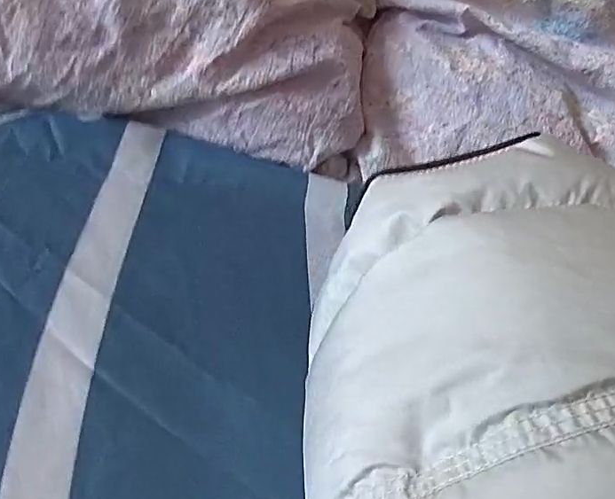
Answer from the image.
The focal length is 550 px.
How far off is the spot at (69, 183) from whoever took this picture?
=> It's about 0.309 m away.
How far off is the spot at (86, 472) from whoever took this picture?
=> It's about 0.182 m away.
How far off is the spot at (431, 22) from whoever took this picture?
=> It's about 0.392 m away.
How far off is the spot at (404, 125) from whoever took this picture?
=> It's about 0.387 m away.
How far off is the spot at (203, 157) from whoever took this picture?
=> It's about 0.361 m away.
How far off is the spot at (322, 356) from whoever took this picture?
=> It's about 0.181 m away.
